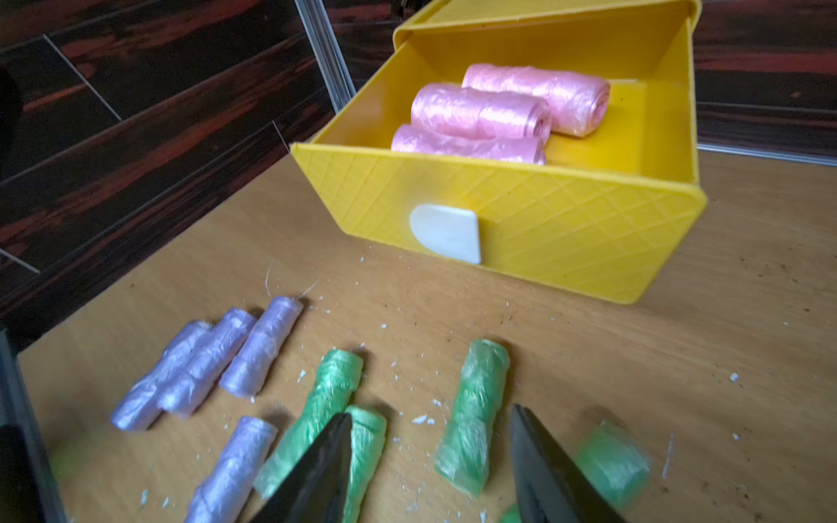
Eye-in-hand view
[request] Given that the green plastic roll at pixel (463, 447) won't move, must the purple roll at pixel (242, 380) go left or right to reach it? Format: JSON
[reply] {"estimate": "right"}
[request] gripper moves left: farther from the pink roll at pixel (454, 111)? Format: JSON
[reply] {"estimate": true}
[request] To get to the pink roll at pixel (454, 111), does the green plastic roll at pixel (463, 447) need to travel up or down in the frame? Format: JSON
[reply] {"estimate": "up"}
